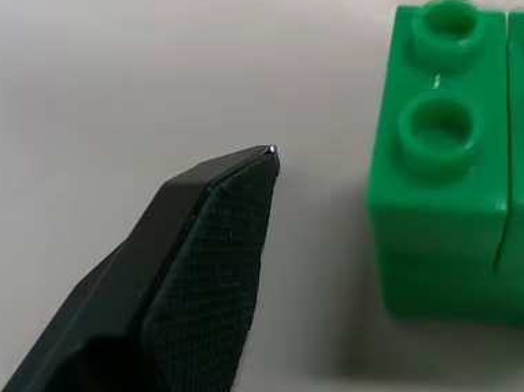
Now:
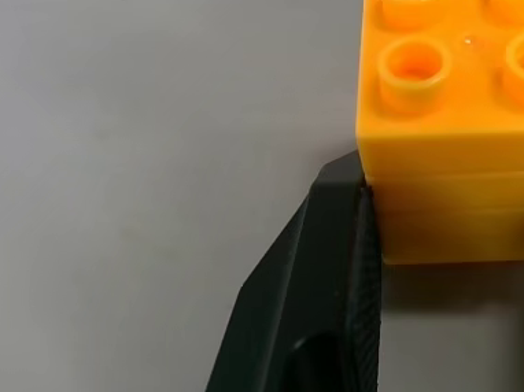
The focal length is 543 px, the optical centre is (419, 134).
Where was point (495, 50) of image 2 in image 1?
moved
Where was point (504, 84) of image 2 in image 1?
moved
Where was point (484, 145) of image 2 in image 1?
moved
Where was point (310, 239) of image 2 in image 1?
on the gripper
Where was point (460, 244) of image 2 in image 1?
moved
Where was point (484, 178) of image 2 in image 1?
moved
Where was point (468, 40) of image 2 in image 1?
moved
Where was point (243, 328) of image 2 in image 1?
on the gripper
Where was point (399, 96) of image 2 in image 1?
moved
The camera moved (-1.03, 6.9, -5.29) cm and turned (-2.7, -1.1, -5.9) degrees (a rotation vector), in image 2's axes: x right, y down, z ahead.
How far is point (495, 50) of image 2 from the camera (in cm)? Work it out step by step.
In image 1: it moved, so can't triangulate
Depth ~ 7.9 cm
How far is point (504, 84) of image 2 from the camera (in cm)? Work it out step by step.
In image 1: it moved, so can't triangulate
Depth ~ 7.4 cm
